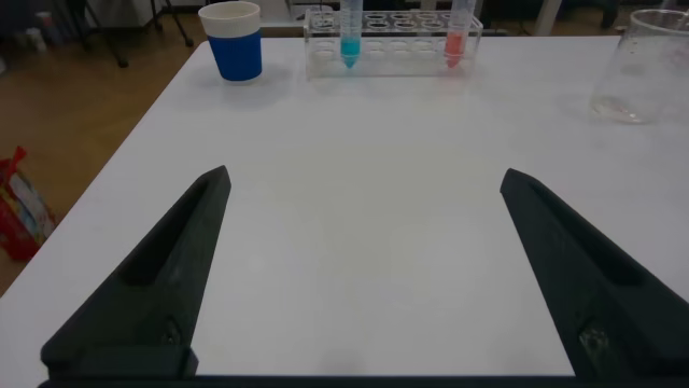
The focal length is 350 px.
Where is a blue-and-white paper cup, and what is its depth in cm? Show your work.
Pixel: (233, 31)
Edges: (209, 41), (259, 40)
Apparent span = sqrt((259 - 209)^2 + (41 - 40)^2) = 50 px
Real span ≈ 6.4 cm
Depth = focal length * real span / apparent span = 350 * 6.4 / 50 = 44.8 cm
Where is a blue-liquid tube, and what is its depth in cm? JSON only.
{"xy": [350, 42], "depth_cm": 46.8}
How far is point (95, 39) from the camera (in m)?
2.623
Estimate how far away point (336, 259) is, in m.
0.274
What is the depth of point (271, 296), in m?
0.251
